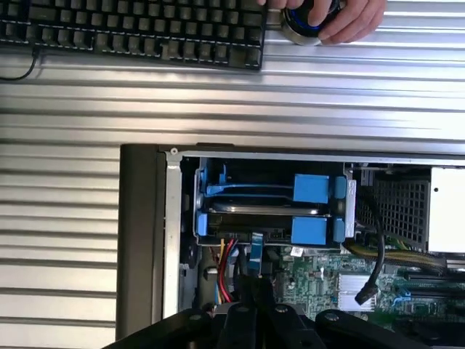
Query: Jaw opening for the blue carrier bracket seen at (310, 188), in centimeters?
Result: 3 centimeters.
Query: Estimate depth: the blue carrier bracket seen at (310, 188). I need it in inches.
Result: 9 inches.
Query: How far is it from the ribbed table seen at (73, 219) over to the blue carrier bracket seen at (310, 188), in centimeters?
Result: 32 centimeters.
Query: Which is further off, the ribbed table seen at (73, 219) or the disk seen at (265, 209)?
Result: The ribbed table.
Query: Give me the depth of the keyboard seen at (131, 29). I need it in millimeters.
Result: 341 millimeters.
